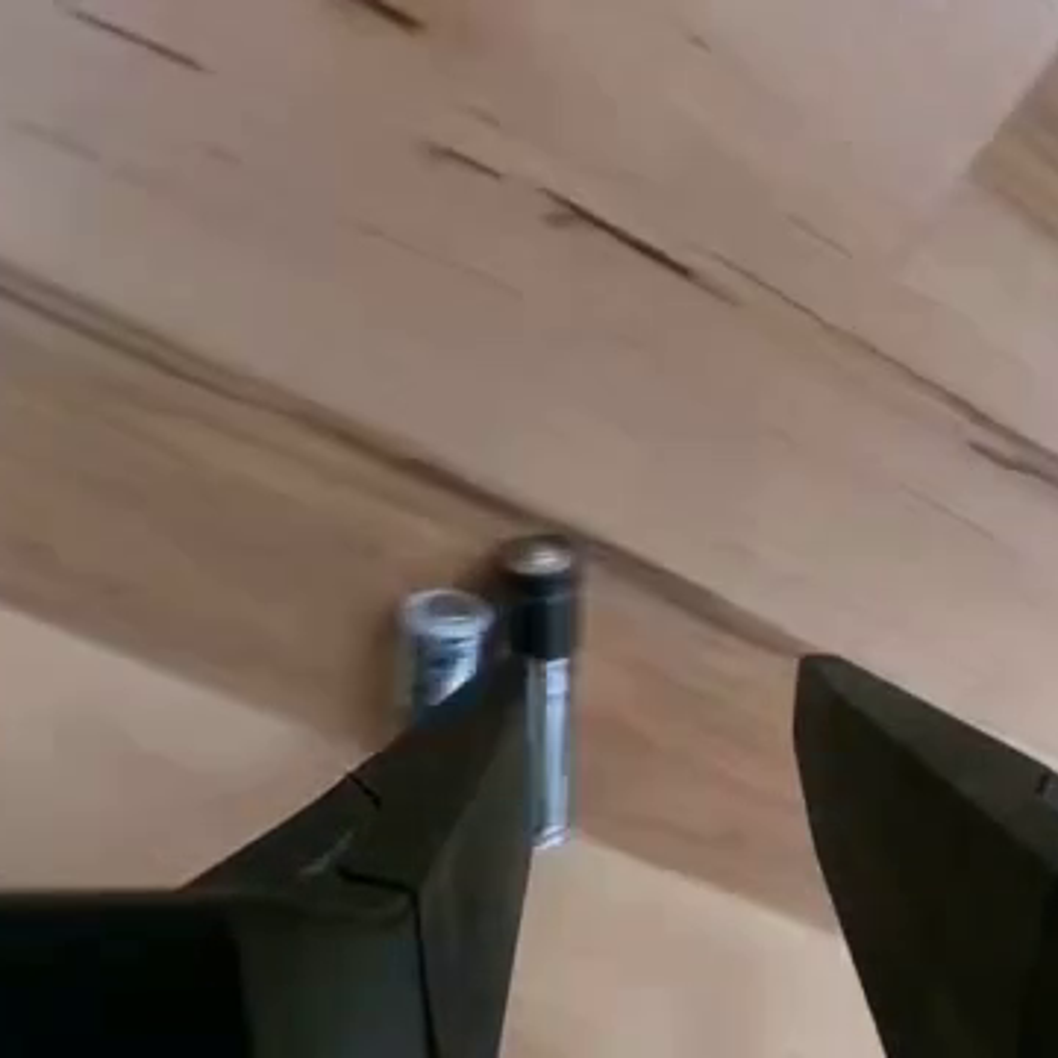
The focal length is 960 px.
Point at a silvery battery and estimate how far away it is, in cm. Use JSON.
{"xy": [442, 615], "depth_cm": 12.0}
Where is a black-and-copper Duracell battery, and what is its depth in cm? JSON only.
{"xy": [542, 562], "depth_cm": 12.0}
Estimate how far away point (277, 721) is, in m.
0.13
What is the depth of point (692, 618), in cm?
12.8
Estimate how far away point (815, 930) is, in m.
0.17
